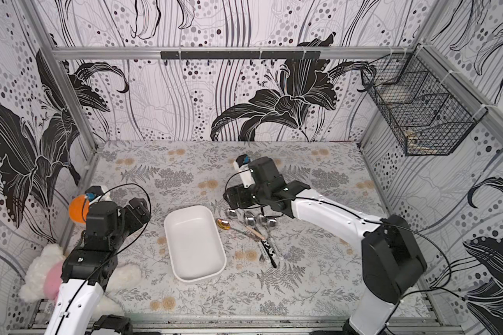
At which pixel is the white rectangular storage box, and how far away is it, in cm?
(196, 244), 94.0 cm
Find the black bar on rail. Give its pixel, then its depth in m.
(165, 55), 0.924 m
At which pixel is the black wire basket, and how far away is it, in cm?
(421, 101), 91.1 cm
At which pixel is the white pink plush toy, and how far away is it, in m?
(46, 274), 0.778 m
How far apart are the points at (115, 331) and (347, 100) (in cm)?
109.1
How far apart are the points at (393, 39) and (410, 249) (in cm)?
75.7
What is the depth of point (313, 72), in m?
1.03
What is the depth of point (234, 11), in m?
0.86
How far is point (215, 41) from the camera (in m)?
0.93
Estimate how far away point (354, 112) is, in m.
1.16
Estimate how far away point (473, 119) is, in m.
0.70
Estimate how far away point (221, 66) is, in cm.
100.7
